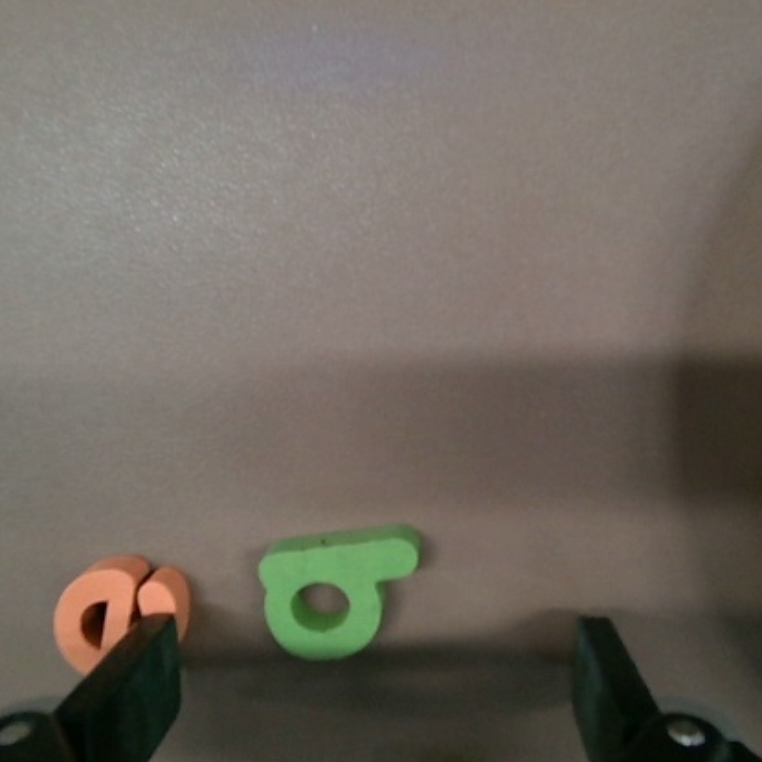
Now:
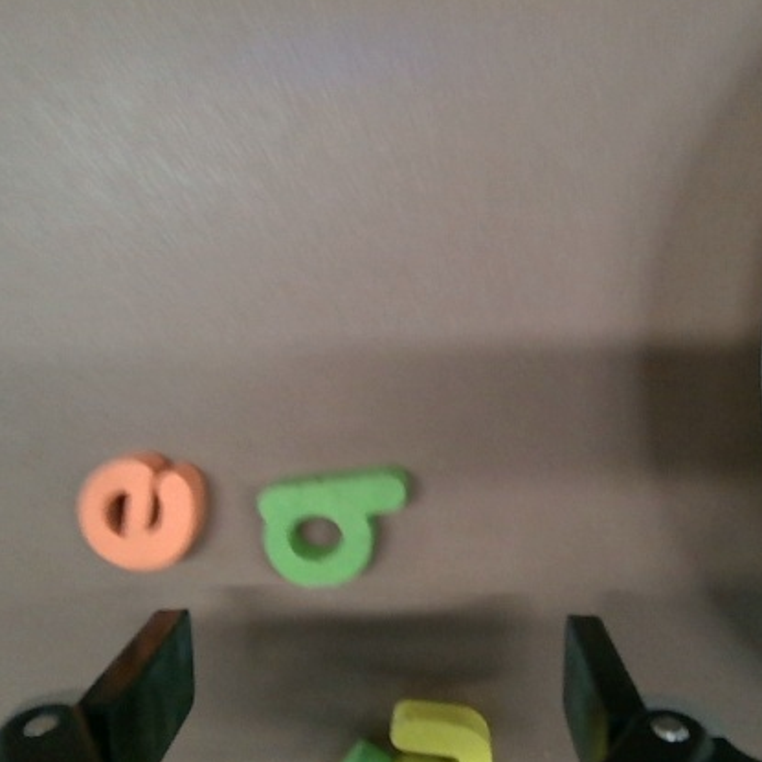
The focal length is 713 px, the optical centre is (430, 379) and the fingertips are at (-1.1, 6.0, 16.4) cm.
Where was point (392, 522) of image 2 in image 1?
[403, 589]
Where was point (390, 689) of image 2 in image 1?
out of view
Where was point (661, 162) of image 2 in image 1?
[694, 192]
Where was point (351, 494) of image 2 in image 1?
[359, 559]
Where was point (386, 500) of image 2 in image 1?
[397, 565]
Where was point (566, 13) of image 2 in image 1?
[587, 40]
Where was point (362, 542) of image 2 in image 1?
[371, 611]
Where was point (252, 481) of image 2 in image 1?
[252, 546]
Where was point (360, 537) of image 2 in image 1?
[369, 606]
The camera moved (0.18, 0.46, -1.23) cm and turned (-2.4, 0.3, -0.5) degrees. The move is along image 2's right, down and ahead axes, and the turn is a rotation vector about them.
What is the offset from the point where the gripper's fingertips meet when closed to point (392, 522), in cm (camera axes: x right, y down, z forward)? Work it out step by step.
In image 1: (403, 589)
Lens distortion: small
Corrected for the turn = (403, 589) rotated by (2.4, -0.3, 0.5) degrees = (398, 557)
Disparity in y = 557 - 522 = 35 px
Pixels from centre = 557 - 379 = 178 px
Depth = (focal length · move down - pixels from centre · move ahead) / disparity = (713 · 0.46 - 178 · (-1.23)) / 35 = (327.98 - (-218.94)) / 35 = 546.92 / 35 = 15.6 cm
Right of the camera = (x - centre x) · depth / focal length = (392 - 430) · 15.6 / 713 = -0.8 cm
Down from the camera = (y - centre y) · depth / focal length = (522 - 379) · 15.6 / 713 = 3.1 cm
From the fingertips = (right, down, depth) - fingertips = (-0.8, 3.1, 15.6) - (-1.1, 6.0, 16.4) = (0.3, -2.9, -0.8) cm
Would closing now pinch that exact spot? no
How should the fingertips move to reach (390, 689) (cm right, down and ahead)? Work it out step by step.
In image 1: out of view, so can't triangulate
Depth by eye ≈ 16.9 cm
Right of the camera = (x - centre x) · depth / focal length = (390 - 430) · 16.9 / 713 = -0.9 cm
Down from the camera = (y - centre y) · depth / focal length = (689 - 379) · 16.9 / 713 = 7.3 cm
From the fingertips = (right, down, depth) - fingertips = (-0.9, 7.3, 16.9) - (-1.1, 6.0, 16.4) = (0.2, 1.3, 0.5) cm
Would closing now pinch that exact spot? maybe
